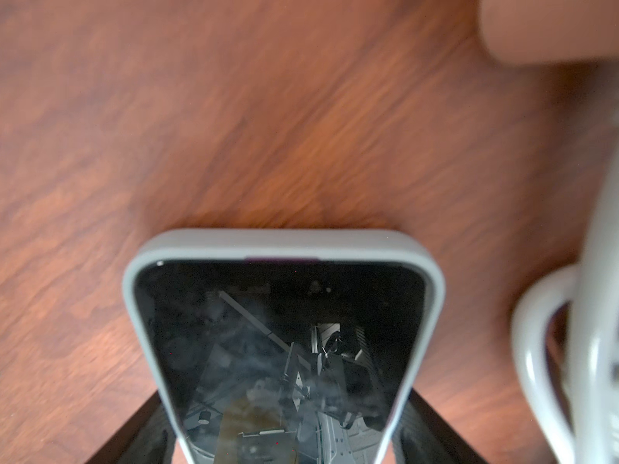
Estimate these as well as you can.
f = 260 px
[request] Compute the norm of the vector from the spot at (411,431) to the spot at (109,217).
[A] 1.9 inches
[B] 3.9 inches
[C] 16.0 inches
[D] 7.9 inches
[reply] [B]
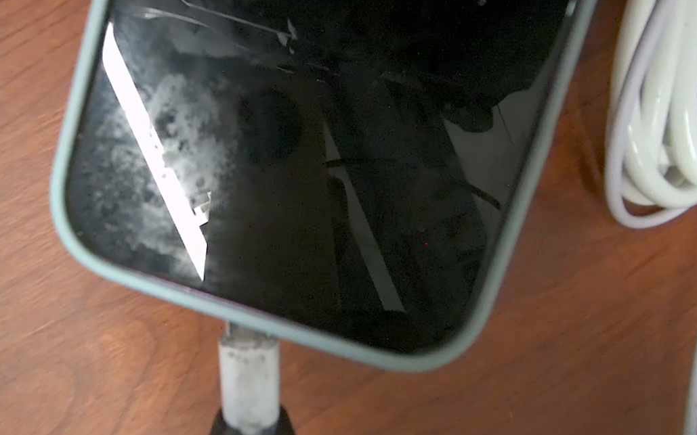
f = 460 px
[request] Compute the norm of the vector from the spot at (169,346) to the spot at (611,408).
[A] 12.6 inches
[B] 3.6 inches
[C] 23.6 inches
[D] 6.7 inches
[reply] [D]
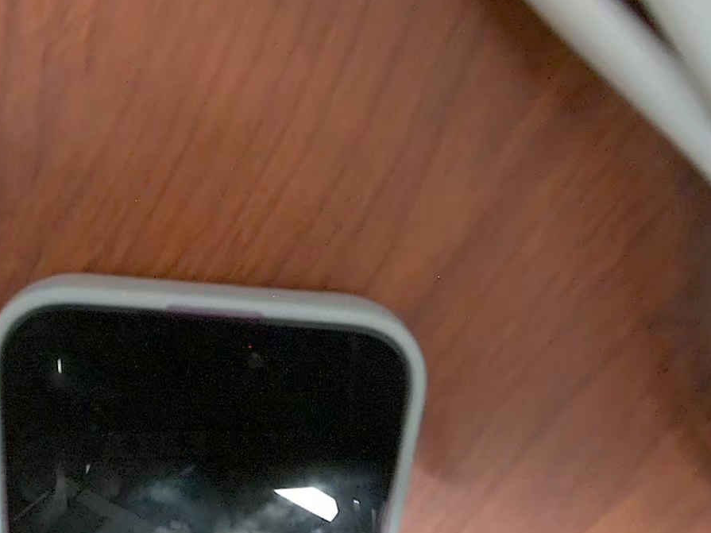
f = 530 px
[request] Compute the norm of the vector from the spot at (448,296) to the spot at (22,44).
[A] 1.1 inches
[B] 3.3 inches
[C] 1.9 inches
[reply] [B]
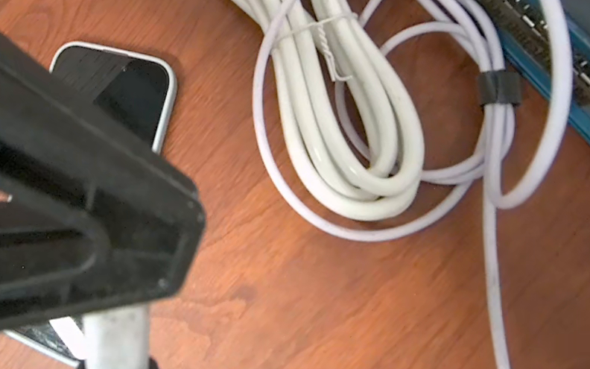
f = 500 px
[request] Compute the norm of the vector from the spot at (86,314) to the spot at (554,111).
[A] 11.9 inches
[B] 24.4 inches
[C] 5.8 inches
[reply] [C]
